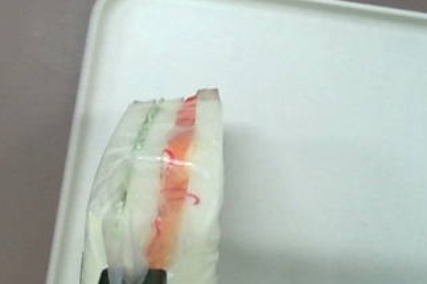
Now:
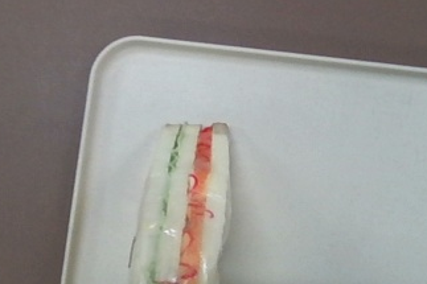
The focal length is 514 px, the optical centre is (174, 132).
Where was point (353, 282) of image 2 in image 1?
[385, 266]
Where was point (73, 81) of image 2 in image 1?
[72, 24]
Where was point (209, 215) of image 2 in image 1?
moved
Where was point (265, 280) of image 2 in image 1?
[284, 260]
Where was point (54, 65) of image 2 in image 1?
[51, 5]
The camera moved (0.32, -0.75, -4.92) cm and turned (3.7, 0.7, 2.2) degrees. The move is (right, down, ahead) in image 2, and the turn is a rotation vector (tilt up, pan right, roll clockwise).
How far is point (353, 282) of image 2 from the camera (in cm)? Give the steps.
In image 1: (385, 266)
Lens distortion: small
Corrected for the turn = (385, 266) rotated by (-3.7, -0.7, -2.2) degrees = (387, 293)
Parallax in x = 387 − 353 = 34 px
Pixels from centre = 387 − 174 = 213 px
Depth = (focal length × move right − pixels from centre × move ahead) ÷ parallax = (514 × 0.32 − 213 × (-4.92)) ÷ 34 = (164.48 − (-1047.96)) ÷ 34 = 1212.44 ÷ 34 = 35.7 cm
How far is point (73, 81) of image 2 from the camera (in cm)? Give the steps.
In image 1: (72, 24)
Lens distortion: small
Corrected for the turn = (72, 24) rotated by (-3.7, -0.7, -2.2) degrees = (63, 62)
Parallax in y = 62 − 81 = -19 px
Pixels from centre = 62 − 132 = -70 px
Depth = (focal length × move down − pixels from centre × move ahead) ÷ parallax = (514 × (-0.75) − (-70) × (-4.92)) ÷ (-19) = (-385.5 − 344.4) ÷ (-19) = -729.9 ÷ (-19) = 38.4 cm
